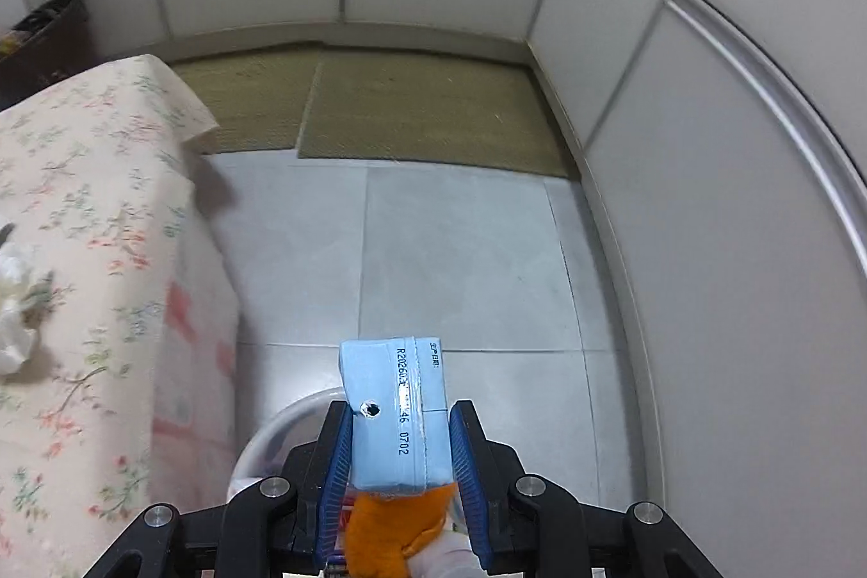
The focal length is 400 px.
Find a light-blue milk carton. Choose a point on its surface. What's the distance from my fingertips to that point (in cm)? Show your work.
Where the fingertips would meet: at (406, 421), depth ≈ 12.9 cm
Light-blue milk carton: at (391, 377), depth ≈ 12.2 cm
Forward = object depth - fingertip depth = 12.2 - 12.9 = -0.7 cm
Right of the fingertips ≈ -0.5 cm
Down from the fingertips ≈ -1.6 cm
Straight-line distance = √(forward² + right² + down²) = √((-0.7)² + (-0.5)² + (-1.6)²) = 1.8 cm
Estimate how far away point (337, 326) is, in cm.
47.0
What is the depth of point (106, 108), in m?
0.261
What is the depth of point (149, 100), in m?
0.277
